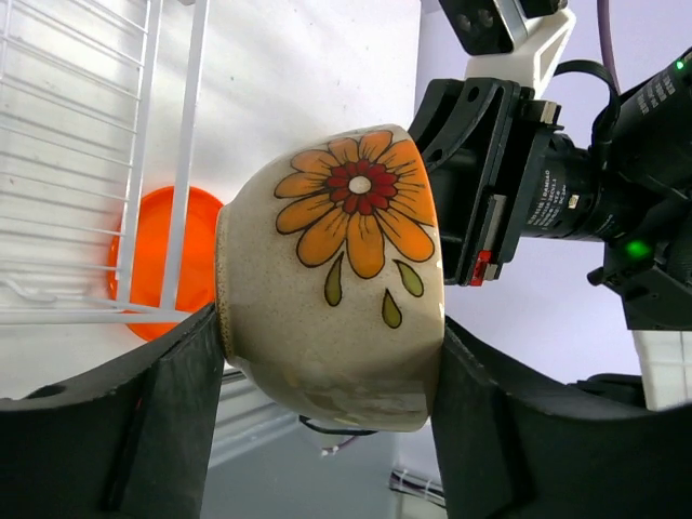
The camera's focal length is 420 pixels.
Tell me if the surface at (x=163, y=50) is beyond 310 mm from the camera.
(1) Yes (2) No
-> (1)
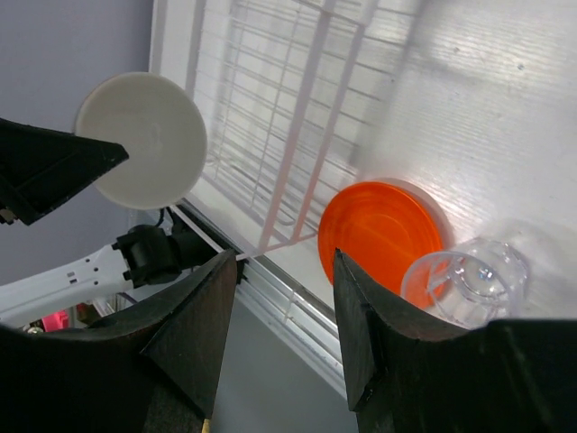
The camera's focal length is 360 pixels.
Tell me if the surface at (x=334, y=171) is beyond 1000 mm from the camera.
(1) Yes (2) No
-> (2)
